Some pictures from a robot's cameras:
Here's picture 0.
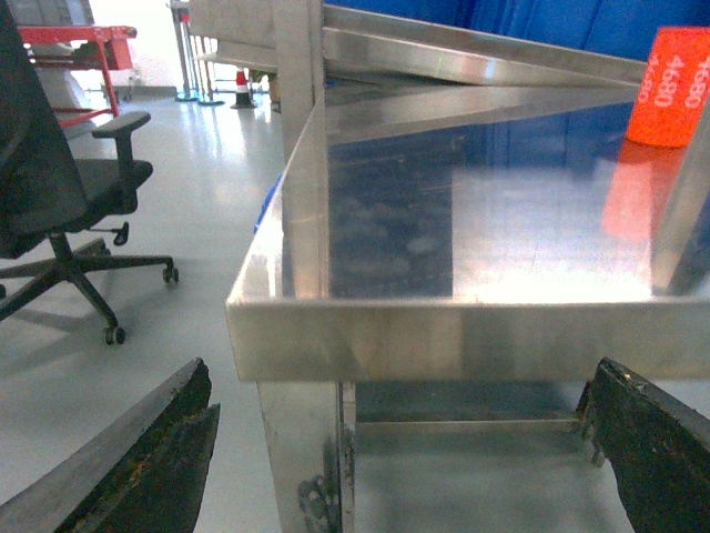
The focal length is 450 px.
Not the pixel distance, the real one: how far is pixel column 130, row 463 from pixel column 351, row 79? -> Around 707 mm.
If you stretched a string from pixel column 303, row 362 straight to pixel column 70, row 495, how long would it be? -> About 126 mm apart.
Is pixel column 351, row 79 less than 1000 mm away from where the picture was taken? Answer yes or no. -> Yes
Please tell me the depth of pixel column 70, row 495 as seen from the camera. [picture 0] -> 61 mm, roughly.
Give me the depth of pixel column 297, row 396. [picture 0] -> 221 mm or so.
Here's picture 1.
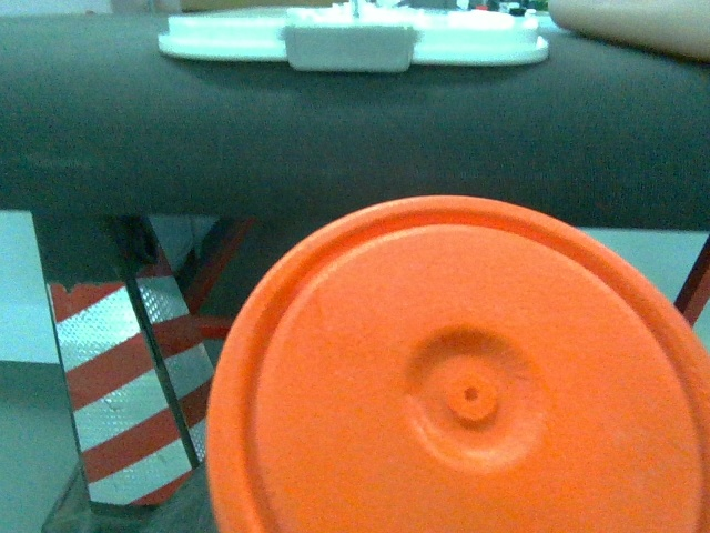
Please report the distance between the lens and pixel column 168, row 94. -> It's 216 mm away.
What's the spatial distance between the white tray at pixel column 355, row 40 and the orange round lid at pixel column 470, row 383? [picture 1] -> 181 mm or so.
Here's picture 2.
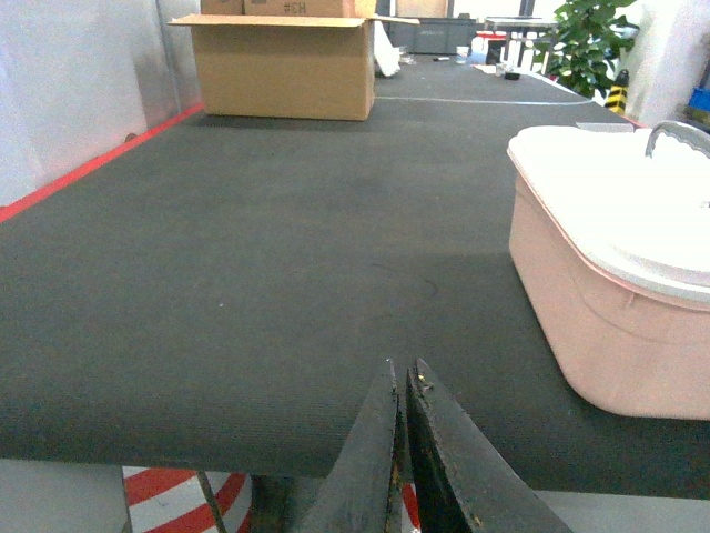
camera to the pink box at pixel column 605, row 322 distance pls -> Looks like 309 mm.
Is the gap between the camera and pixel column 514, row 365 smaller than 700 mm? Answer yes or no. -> Yes
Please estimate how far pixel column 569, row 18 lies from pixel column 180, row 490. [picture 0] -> About 836 mm.
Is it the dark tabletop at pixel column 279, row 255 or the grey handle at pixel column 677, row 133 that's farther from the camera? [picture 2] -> My answer is the dark tabletop.
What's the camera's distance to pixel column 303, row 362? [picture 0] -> Looks like 187 mm.
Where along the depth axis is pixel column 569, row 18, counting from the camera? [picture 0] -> Its depth is about 693 mm.
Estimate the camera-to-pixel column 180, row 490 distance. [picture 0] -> Around 81 mm.
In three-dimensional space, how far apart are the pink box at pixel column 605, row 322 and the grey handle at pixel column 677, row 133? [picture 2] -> I'd say 186 mm.
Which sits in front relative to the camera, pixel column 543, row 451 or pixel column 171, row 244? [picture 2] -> The closer one is pixel column 543, row 451.
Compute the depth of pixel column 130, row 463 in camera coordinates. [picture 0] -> 69 mm.
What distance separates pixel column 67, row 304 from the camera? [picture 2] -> Close to 483 mm.
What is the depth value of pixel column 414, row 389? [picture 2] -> Depth: 86 mm.
